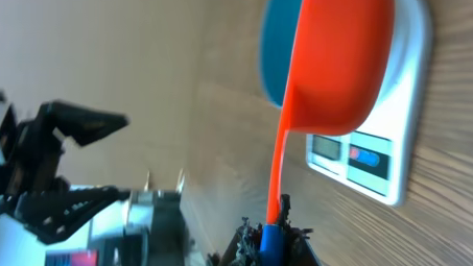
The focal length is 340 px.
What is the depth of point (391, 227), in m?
0.328
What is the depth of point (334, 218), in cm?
40.4
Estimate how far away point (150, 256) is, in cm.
377.5
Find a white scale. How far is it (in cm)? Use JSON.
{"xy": [362, 158], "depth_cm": 34.6}
